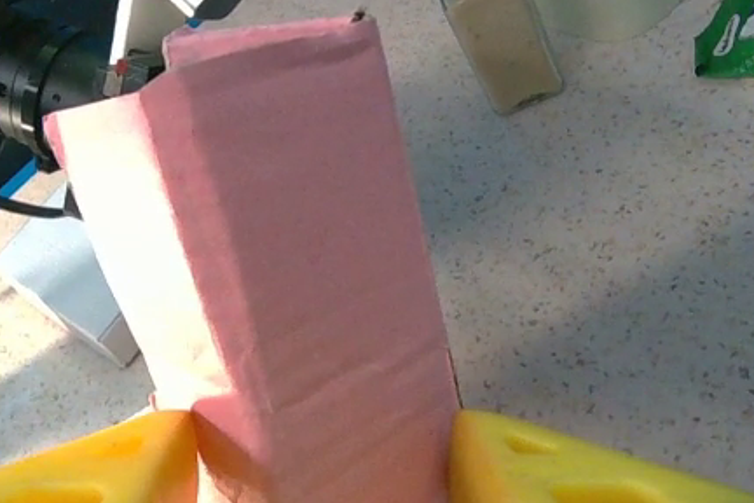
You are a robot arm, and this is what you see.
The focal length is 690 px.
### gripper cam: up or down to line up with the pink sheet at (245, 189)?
Up

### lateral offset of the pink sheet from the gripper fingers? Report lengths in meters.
0.009 m to the left

